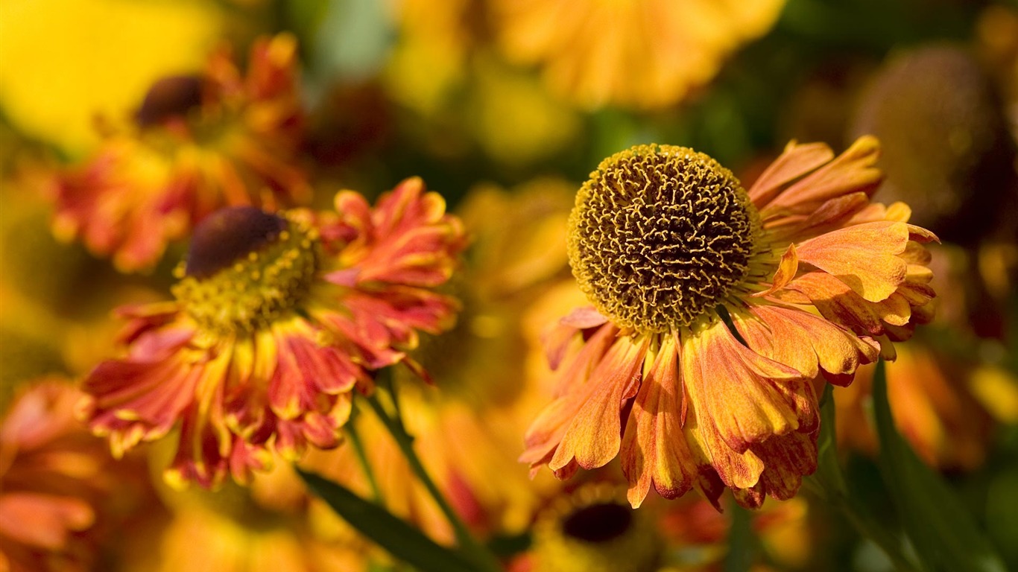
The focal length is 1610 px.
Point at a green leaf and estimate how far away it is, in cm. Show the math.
Position in the image: (928, 501)
Edges: (873, 375), (973, 570)
Size in pixels = √((973 − 873)² + (570 − 375)²) = 219 px
Real size ≈ 2.6 cm
Depth = focal length × real size / size in pixels = 1610 × 2.6 / 219 = 19.1 cm
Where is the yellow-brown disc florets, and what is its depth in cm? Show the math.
Position in the image: (661, 236)
Edges: (583, 289), (738, 181)
Size in pixels = √((738 − 583)² + (289 − 181)²) = 189 px
Real size ≈ 2.1 cm
Depth = focal length × real size / size in pixels = 1610 × 2.1 / 189 = 17.9 cm
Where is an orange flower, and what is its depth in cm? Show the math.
Position in the image: (723, 314)
Edges: (530, 464), (879, 180)
Size in pixels = √((879 − 530)² + (464 − 180)²) = 450 px
Real size ≈ 4.8 cm
Depth = focal length × real size / size in pixels = 1610 × 4.8 / 450 = 17.2 cm
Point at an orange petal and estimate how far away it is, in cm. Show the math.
Position in the image: (659, 433)
Edges: (636, 507), (669, 338)
Size in pixels = √((669 − 636)² + (507 − 338)²) = 172 px
Real size ≈ 1.8 cm
Depth = focal length × real size / size in pixels = 1610 × 1.8 / 172 = 16.8 cm
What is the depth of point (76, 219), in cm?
26.5
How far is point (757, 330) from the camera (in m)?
0.171
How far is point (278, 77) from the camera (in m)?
0.271
